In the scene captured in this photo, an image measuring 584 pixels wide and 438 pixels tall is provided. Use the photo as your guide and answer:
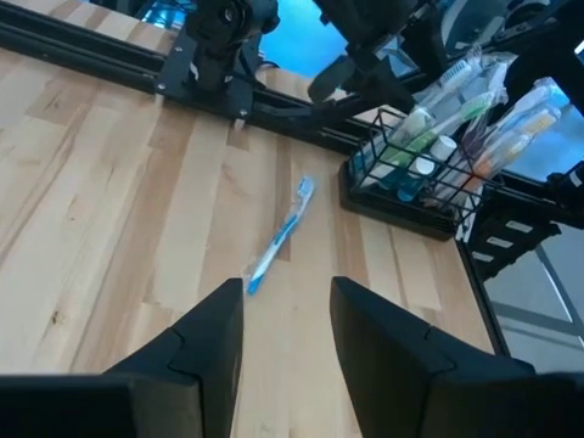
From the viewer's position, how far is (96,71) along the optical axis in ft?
1.56

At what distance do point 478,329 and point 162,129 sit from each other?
426 mm

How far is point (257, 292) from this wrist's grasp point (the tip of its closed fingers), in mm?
263

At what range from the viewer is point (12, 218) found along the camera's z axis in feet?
1.04

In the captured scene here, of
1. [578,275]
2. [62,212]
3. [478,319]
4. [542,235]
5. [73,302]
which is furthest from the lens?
[578,275]

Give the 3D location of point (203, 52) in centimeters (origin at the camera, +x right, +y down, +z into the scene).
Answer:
(-10.8, -20.1, 47.0)

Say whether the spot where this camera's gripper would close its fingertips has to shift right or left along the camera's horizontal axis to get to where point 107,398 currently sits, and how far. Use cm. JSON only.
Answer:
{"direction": "left", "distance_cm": 1.6}

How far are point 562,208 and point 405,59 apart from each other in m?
0.39

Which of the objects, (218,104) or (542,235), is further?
(542,235)

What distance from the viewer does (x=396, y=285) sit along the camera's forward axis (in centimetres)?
44.3

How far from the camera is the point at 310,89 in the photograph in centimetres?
39.6

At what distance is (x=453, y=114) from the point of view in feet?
1.33

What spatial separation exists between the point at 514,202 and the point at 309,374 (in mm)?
476

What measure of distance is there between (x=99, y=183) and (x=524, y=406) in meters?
0.40

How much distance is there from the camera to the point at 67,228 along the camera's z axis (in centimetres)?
33.1

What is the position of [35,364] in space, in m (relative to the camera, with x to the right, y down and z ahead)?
(-0.177, 0.101, 0.255)

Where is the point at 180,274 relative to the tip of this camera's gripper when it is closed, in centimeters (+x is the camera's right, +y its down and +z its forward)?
(-10.0, 3.0, 23.6)

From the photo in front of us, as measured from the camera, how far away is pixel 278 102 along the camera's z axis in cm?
56.5

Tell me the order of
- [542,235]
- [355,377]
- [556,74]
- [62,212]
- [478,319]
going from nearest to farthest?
[355,377] → [62,212] → [478,319] → [556,74] → [542,235]

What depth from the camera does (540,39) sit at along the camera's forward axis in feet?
1.51

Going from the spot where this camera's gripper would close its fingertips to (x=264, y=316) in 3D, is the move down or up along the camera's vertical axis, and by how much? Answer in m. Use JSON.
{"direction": "down", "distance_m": 0.068}

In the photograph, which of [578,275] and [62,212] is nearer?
[62,212]

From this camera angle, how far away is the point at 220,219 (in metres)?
0.41

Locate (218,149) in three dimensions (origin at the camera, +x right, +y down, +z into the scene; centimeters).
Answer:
(-9.1, -8.6, 48.0)

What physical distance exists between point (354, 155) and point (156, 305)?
0.31 m

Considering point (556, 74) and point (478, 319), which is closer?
point (478, 319)
